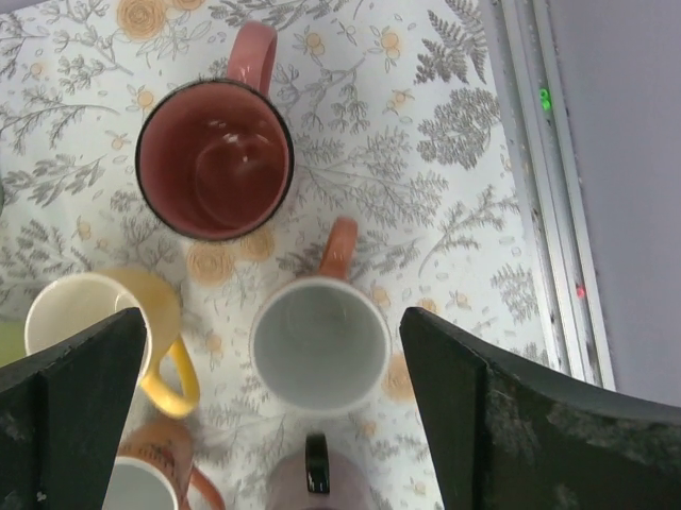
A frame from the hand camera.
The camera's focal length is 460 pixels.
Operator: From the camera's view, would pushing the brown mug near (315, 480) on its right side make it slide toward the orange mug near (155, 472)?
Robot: yes
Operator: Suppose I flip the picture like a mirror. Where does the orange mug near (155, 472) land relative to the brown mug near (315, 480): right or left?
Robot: right
